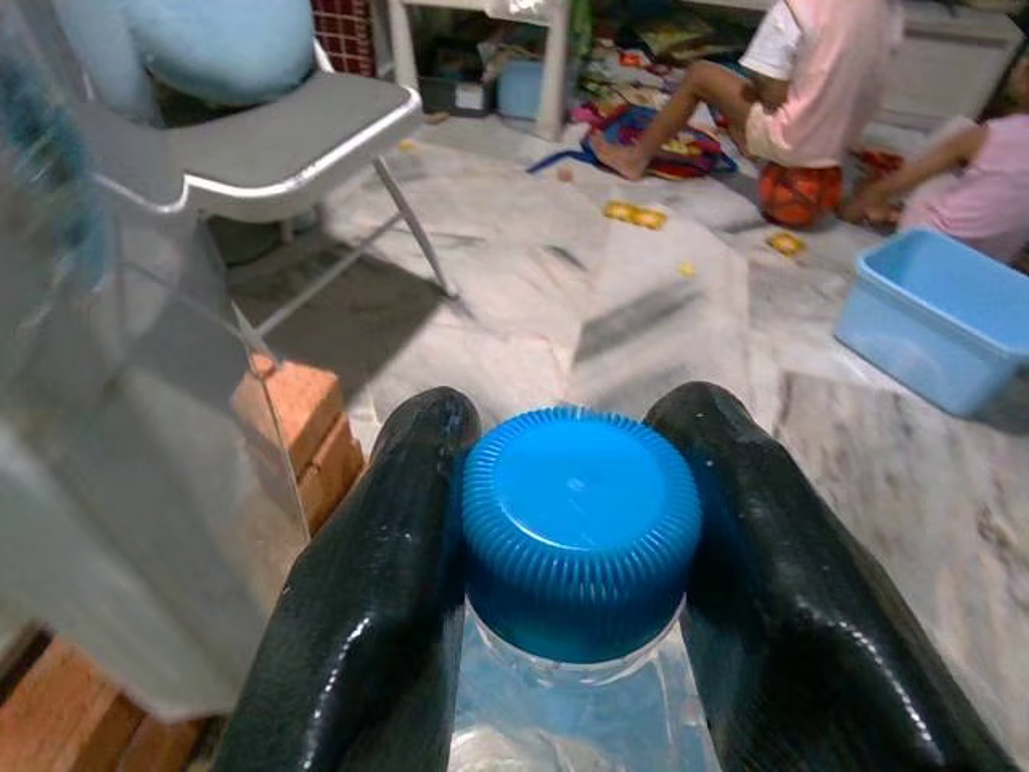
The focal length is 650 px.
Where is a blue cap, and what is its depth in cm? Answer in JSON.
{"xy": [581, 499], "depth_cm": 7.2}
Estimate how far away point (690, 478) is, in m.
0.08
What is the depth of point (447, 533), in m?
0.07
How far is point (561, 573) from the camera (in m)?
0.07
